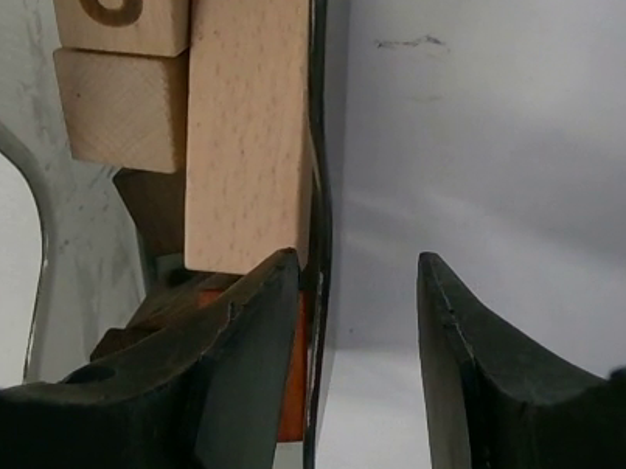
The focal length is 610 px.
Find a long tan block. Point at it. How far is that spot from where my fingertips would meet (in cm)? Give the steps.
Where the fingertips would meet: at (355, 263), depth ≈ 14.9 cm
Long tan block: at (249, 148), depth ≈ 14.9 cm
Ahead = object depth - fingertip depth = 14.9 - 14.9 = 0.0 cm
Right of the fingertips ≈ -2.6 cm
Down from the fingertips ≈ -2.8 cm
Total distance = √(ahead² + right² + down²) = √(0.0² + (-2.6)² + (-2.8)²) = 3.8 cm
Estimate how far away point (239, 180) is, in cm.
15.1
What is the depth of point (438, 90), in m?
0.17
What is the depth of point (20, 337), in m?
0.24
